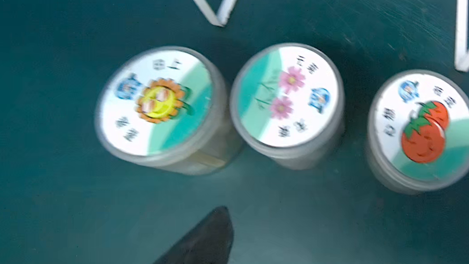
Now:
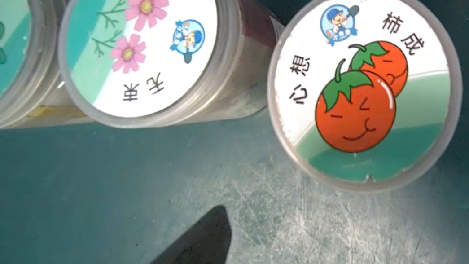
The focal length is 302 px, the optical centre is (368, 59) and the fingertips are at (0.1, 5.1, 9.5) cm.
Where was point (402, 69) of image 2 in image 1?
[446, 116]
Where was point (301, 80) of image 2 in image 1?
[390, 122]
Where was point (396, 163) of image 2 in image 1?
[448, 168]
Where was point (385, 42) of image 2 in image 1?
[435, 101]
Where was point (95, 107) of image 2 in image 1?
[260, 141]
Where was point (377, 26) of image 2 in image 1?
[429, 92]
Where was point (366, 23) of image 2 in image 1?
[424, 90]
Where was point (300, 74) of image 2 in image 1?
[389, 119]
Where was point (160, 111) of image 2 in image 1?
[304, 142]
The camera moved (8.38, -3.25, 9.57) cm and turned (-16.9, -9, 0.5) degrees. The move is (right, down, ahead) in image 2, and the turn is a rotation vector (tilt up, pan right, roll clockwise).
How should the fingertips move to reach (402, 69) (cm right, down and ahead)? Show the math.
Same point in image 1: (446, 116)
Lens distortion: small
Without the rotation = (446, 116) rotated by (16.9, 9, -0.5) degrees = (498, 26)
Shift in x = 498 - 402 = 96 px
Pixels from centre = 498 - 368 = 130 px
Depth = (focal length * move right - pixels from centre * move ahead) / shift = (302 * 8.38 - 130 * 9.57) / 96 = (2530.76 - 1244.1) / 96 = 1286.66 / 96 = 13.4 cm
Right of the camera = (x - centre x) * depth / focal length = (402 - 368) * 13.4 / 302 = 1.5 cm
Down from the camera = (y - centre y) * depth / focal length = (69 - 59) * 13.4 / 302 = 0.4 cm
Offset = (right, down, depth) - fingertips = (1.5, 0.4, 13.4) - (0.1, 5.1, 9.5) = (1.4, -4.7, 3.9) cm
Between the fingers? no
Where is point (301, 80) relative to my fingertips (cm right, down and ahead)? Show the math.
Same point in image 1: (390, 122)
Lens distortion: small
Without the rotation = (390, 122) rotated by (16.9, 9, -0.5) degrees = (438, 32)
Shift in x = 438 - 301 = 137 px
Pixels from centre = 438 - 368 = 70 px
Depth = (focal length * move right - pixels from centre * move ahead) / shift = (302 * 8.38 - 70 * 9.57) / 137 = (2530.76 - 669.9) / 137 = 1860.86 / 137 = 13.6 cm
Right of the camera = (x - centre x) * depth / focal length = (301 - 368) * 13.6 / 302 = -3.0 cm
Down from the camera = (y - centre y) * depth / focal length = (80 - 59) * 13.6 / 302 = 0.9 cm
Offset = (right, down, depth) - fingertips = (-3.0, 0.9, 13.6) - (0.1, 5.1, 9.5) = (-3.1, -4.2, 4.1) cm
Between the fingers? no
